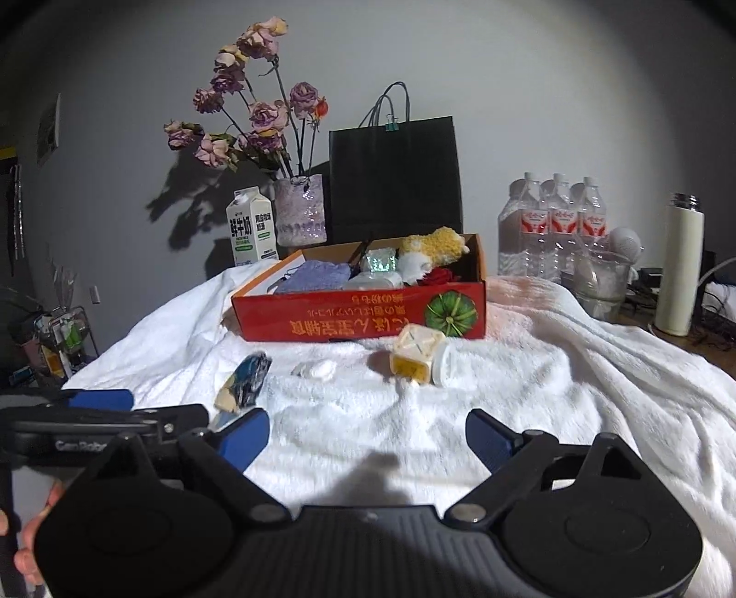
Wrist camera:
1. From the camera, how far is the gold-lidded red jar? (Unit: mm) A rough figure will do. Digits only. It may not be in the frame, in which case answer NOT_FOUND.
NOT_FOUND
2. Where in the image do you see a milk carton, and how far from the camera (in mm)? It may not be in the frame, in which case answer NOT_FOUND.
(251,226), 630 millimeters
3. Where in the image can you see a black paper bag? It may not be in the frame, in which case answer NOT_FOUND.
(393,175)
4. What's the range from the camera to the point at (567,133)? (Unit: mm) A rough figure will do. Digits only.
511
